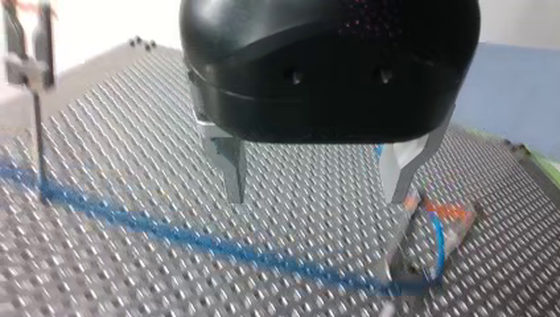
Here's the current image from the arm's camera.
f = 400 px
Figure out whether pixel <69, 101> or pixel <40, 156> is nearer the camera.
Pixel <40, 156>
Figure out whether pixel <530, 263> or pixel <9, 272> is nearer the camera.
Pixel <9, 272>
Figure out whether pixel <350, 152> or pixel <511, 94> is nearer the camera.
Pixel <350, 152>
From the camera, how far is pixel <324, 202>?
473 millimeters
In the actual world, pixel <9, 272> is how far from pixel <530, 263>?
518 millimeters
